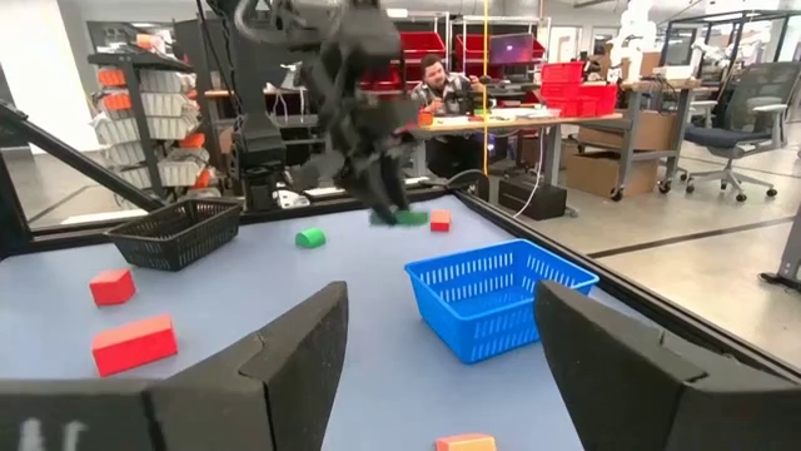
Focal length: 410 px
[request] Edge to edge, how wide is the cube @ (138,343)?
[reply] 38 mm
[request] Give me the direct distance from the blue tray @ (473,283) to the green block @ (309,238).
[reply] 265 mm
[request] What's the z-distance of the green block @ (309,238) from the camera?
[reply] 589 mm
